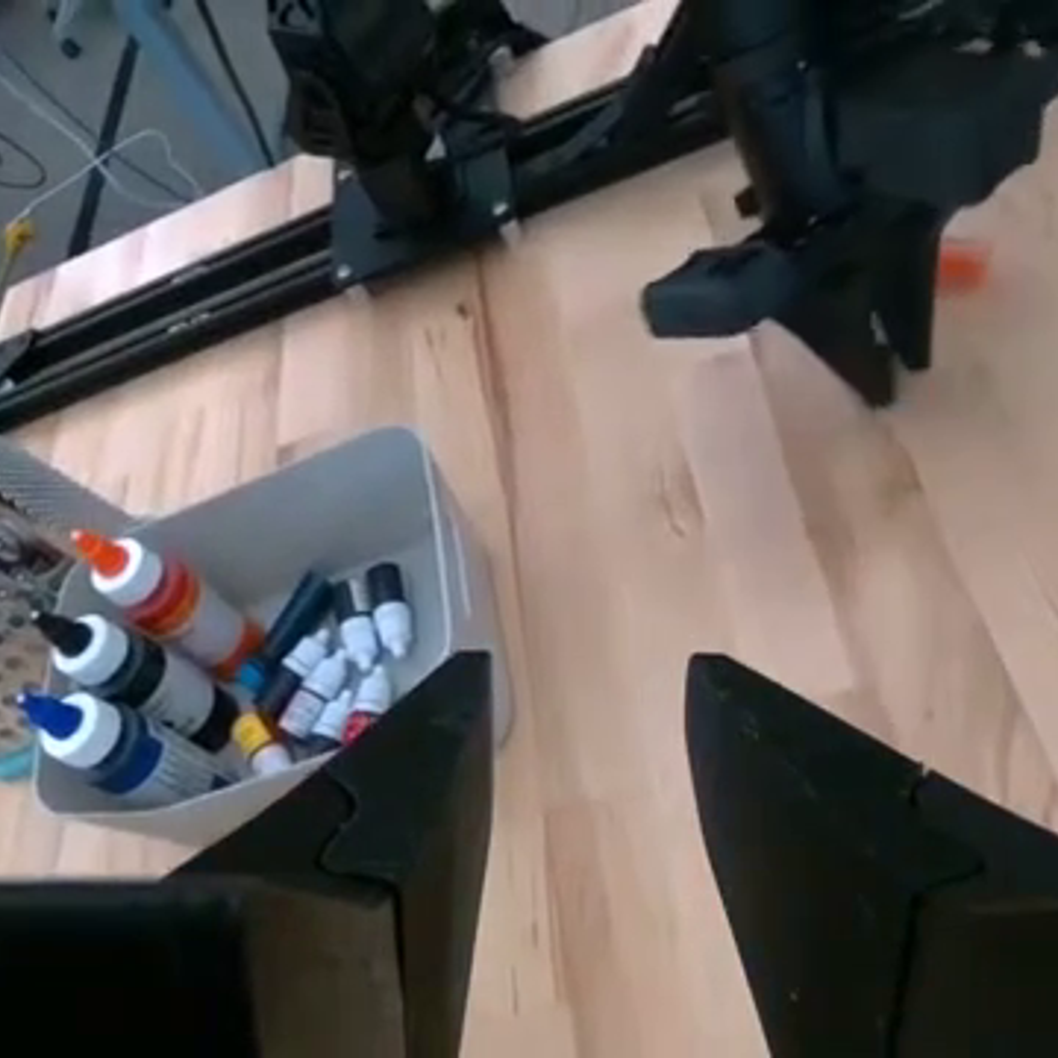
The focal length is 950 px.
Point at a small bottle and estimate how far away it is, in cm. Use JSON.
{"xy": [142, 583], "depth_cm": 41.9}
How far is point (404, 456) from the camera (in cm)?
43.4
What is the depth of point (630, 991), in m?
0.342
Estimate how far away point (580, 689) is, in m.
0.413
